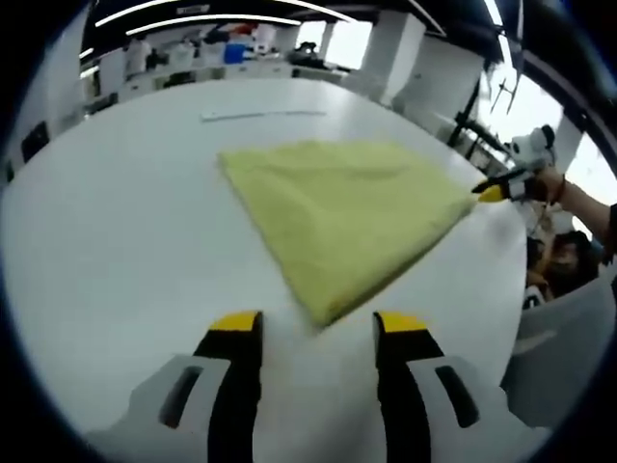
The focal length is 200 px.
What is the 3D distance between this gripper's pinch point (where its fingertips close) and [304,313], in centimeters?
0.8

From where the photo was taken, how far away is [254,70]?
65.27 inches

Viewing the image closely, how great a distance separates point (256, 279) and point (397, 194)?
0.201 meters

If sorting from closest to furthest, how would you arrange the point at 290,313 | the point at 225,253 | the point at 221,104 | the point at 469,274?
the point at 290,313
the point at 225,253
the point at 469,274
the point at 221,104

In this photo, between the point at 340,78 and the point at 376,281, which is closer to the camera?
the point at 376,281

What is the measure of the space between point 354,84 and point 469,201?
8.499 feet

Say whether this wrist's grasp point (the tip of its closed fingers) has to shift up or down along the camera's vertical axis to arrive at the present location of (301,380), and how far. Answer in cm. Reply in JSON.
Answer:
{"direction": "down", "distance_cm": 3.9}

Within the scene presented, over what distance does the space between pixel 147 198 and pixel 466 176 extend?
63.7 centimetres

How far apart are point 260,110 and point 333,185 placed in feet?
1.030

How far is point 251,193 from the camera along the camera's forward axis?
195 millimetres

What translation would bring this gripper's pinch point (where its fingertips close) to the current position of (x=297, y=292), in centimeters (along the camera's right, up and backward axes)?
(-1.1, 0.6, -1.1)

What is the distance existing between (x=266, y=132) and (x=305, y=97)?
0.340 meters

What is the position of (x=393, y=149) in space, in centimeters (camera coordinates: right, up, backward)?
(15.7, 15.9, -37.4)

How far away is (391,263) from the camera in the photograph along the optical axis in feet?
0.554

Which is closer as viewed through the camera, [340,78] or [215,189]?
[215,189]

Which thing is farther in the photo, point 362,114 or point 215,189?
point 362,114

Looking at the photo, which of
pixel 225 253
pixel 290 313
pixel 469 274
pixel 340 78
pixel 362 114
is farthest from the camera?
pixel 340 78

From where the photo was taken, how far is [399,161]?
330 millimetres

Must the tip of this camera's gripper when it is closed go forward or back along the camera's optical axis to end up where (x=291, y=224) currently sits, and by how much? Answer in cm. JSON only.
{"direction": "forward", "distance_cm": 5.2}

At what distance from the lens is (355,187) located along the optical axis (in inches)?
9.25

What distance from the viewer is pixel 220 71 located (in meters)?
1.554

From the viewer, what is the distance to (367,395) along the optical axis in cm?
9.2

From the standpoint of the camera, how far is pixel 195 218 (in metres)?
0.161

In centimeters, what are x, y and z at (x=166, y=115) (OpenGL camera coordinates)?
(-37.0, 27.7, -34.6)

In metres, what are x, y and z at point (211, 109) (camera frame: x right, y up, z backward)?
(-0.246, 0.276, -0.376)

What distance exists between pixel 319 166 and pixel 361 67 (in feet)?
15.862

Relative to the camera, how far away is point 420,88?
10.781 ft
